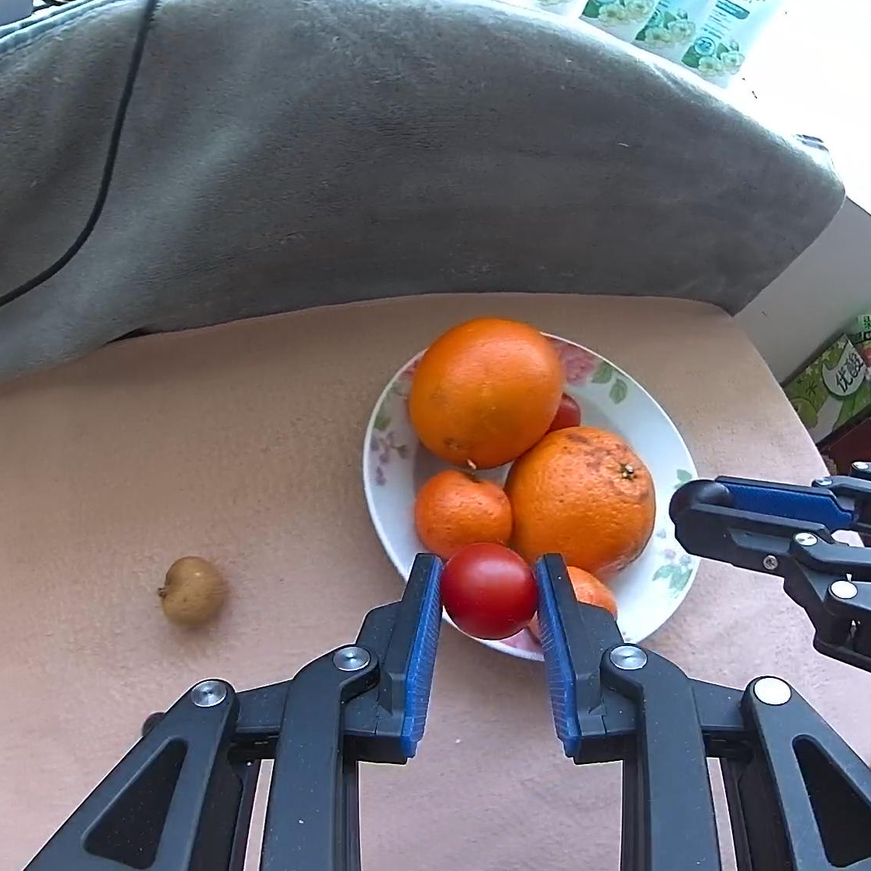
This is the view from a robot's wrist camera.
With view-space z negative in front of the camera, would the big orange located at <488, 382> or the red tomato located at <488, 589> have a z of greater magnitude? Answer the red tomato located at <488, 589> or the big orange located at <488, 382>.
The big orange.
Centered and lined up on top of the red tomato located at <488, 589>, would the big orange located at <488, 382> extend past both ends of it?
Yes.
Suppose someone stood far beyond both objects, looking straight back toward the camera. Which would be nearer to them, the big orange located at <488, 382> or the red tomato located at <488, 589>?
The big orange.
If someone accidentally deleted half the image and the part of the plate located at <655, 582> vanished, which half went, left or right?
Right.
